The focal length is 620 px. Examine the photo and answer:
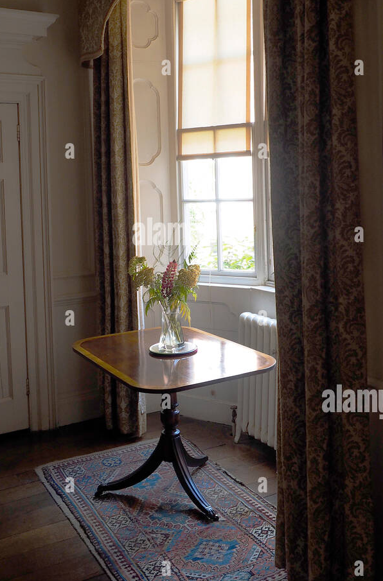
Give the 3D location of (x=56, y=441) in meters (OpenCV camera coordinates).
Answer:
(-0.88, 0.99, 4.06)

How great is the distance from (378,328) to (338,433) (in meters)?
0.41

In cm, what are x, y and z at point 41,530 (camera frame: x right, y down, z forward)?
(-72, 116, 299)

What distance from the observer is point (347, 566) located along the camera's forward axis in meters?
2.26

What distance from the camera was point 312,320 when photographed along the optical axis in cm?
223

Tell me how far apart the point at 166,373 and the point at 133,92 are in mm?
2280

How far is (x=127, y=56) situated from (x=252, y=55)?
0.80 metres

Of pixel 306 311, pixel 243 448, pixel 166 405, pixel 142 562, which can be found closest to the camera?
pixel 306 311

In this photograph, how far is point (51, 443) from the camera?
4.02m

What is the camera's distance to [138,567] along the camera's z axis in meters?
2.69

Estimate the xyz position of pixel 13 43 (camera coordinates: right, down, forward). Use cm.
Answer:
(-113, -157, 381)

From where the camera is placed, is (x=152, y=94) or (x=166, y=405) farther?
(x=152, y=94)

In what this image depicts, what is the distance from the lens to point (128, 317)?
4033 mm

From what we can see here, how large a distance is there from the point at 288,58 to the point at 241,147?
68.4 inches

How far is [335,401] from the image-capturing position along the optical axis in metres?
2.25

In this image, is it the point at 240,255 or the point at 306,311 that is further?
the point at 240,255

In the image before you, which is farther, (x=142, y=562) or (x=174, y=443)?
(x=174, y=443)

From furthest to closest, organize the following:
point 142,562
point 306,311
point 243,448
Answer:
point 243,448, point 142,562, point 306,311

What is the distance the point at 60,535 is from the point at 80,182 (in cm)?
231

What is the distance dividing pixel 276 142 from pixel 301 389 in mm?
945

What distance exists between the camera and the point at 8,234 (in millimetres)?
3998

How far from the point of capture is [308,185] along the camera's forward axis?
219cm

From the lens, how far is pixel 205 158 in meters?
4.24
